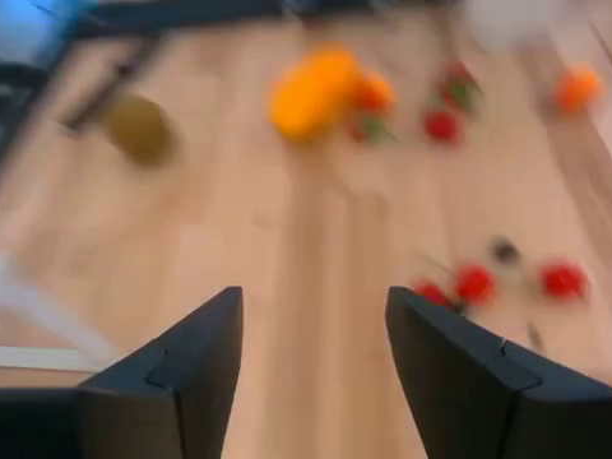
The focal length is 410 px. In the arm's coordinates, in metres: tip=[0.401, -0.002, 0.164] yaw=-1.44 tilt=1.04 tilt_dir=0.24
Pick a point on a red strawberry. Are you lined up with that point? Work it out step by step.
Red strawberry: pixel (441, 126)
Where the gripper would land, going straight down: (357, 446)
Error right in the picture: about 0.098 m
Error up in the picture: about 0.235 m
Picture right, in the arm's axes = (cos(yaw), sin(yaw)) = (cos(-1.44), sin(-1.44)) = (0.130, -0.991)
Picture up, in the arm's axes = (-sin(yaw), cos(yaw)) = (0.991, 0.130)
Move = error right * picture right + error up * picture up = 0.098 * (0.130, -0.991) + 0.235 * (0.991, 0.130) = (0.246, -0.067) m
Goal = tip + move = (0.401, -0.002) + (0.246, -0.067) = (0.647, -0.069) m
Distance to move = sqrt(0.246^2 + (-0.067)^2) = 0.255 m
Lined up (within 0.02 m)? 0.255 >= 0.02, so no
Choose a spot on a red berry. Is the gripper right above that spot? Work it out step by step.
Red berry: pixel (476, 281)
Where the gripper would land, going straight down: (357, 446)
Error right in the picture: about 0.086 m
Error up in the picture: about 0.089 m
Picture right, in the arm's axes = (cos(yaw), sin(yaw)) = (cos(-1.44), sin(-1.44)) = (0.130, -0.991)
Picture up, in the arm's axes = (-sin(yaw), cos(yaw)) = (0.991, 0.130)
Move = error right * picture right + error up * picture up = 0.086 * (0.130, -0.991) + 0.089 * (0.991, 0.130) = (0.099, -0.074) m
Goal = tip + move = (0.401, -0.002) + (0.099, -0.074) = (0.500, -0.076) m
Distance to move = sqrt(0.099^2 + (-0.074)^2) = 0.124 m
Lined up (within 0.02 m)? 0.124 >= 0.02, so no
